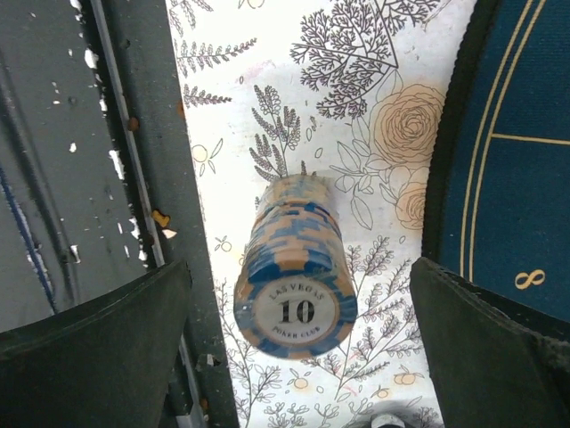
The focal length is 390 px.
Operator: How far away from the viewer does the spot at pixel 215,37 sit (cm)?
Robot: Roughly 17.0 cm.
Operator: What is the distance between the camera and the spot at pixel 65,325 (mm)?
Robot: That's 84 mm.
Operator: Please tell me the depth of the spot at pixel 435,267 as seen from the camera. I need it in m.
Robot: The spot at pixel 435,267 sits about 0.125 m away.
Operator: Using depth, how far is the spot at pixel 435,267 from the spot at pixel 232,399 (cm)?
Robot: That's roughly 19.2 cm.
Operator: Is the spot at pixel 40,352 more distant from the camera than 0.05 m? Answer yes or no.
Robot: Yes
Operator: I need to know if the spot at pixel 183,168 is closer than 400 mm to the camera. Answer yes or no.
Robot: Yes
